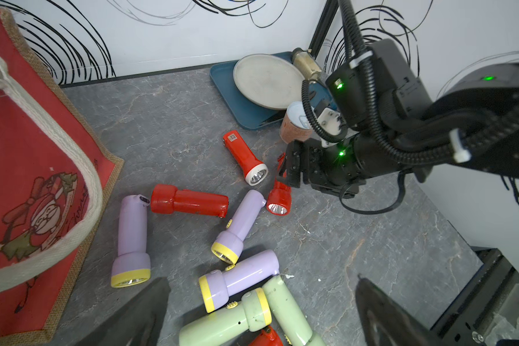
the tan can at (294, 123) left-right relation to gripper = right
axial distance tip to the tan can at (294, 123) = 354 millimeters
